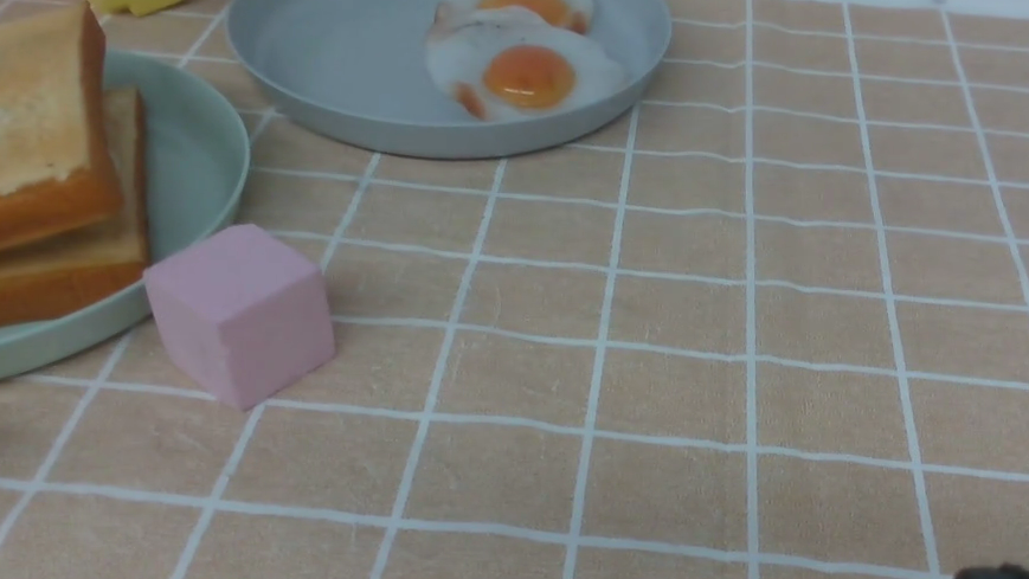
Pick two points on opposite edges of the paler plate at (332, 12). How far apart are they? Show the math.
Physical size: about 17.9 cm
Edges: (233, 50), (666, 50)
Apparent size = 666 - 233 = 433 px
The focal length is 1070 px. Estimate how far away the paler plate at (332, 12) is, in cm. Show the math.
Depth = focal length * physical size / apparent size = 1070 * 17.9 / 433 = 44.2 cm
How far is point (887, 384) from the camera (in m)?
0.34
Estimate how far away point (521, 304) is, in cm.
35.6
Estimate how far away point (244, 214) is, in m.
0.38
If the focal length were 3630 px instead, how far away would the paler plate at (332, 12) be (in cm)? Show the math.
Depth = focal length * physical size / apparent size = 3630 * 17.9 / 433 = 150.1 cm
